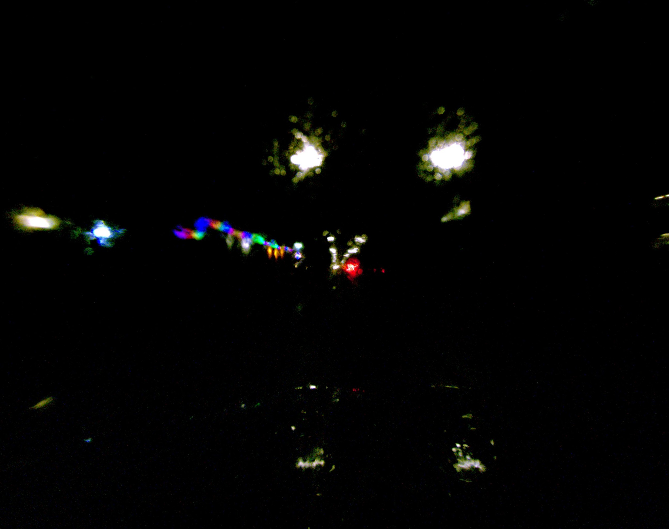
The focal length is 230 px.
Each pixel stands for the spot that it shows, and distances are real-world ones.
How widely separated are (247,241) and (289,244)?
2179 centimetres

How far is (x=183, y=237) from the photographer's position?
1671 cm

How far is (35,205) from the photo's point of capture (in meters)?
9.14

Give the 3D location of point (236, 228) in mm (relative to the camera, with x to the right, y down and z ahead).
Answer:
(-10252, -3931, 24285)

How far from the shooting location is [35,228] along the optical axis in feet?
28.9

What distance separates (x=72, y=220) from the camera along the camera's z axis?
10.4 meters

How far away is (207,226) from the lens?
18844mm

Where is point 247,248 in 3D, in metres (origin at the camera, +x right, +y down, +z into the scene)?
(-10.17, -2.16, 27.21)

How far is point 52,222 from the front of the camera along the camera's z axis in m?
9.80

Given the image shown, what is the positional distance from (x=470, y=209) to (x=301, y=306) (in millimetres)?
40272

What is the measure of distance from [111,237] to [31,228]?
21.5m

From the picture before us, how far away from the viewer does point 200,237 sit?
721 inches

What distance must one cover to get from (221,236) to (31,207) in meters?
11.7

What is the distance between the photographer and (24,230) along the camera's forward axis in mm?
8784

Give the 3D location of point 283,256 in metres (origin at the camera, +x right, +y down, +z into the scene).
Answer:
(-9.82, -2.02, 44.36)

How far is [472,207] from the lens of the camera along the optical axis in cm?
3958
